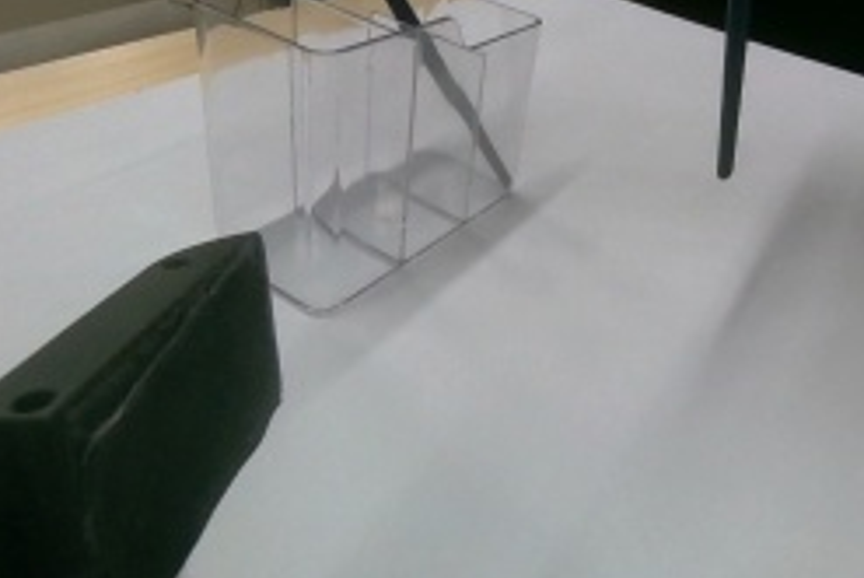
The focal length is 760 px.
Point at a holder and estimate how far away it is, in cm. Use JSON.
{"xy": [365, 124], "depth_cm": 24.5}
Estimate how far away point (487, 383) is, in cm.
25.8
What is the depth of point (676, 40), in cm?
59.1
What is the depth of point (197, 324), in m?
0.07
